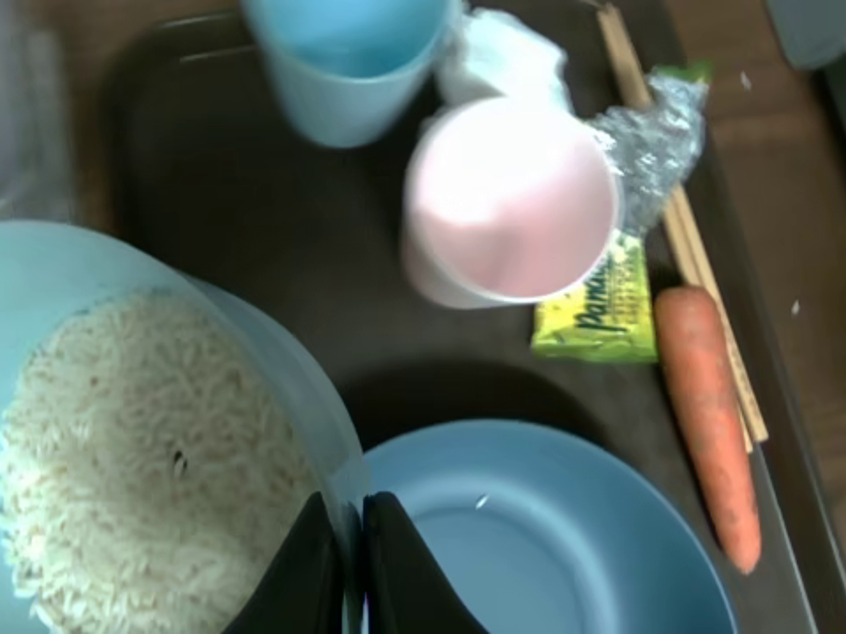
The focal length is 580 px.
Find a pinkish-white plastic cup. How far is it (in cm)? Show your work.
Location: (522, 192)
Edge pixels: (406, 202), (619, 202)
Size in the image = 619 − 406 = 213 px
Real size ≈ 7.7 cm
Distance from the camera = focal length × real size / size in the image = 580 × 7.7 / 213 = 21.0 cm
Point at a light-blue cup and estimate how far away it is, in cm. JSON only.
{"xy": [351, 50], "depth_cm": 23.4}
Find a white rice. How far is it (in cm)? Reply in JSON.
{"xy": [150, 467], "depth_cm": 12.6}
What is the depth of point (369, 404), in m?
0.271
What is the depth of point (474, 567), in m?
0.263
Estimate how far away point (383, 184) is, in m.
0.286
